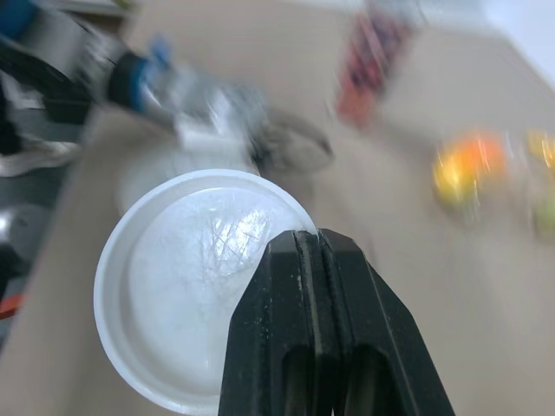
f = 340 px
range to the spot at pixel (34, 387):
22.1 cm
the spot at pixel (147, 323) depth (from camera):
10.3 cm
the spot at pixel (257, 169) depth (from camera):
33.8 cm
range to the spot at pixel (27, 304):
25.1 cm
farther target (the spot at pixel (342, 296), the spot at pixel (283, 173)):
The spot at pixel (283, 173)
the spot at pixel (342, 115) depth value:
43.9 cm
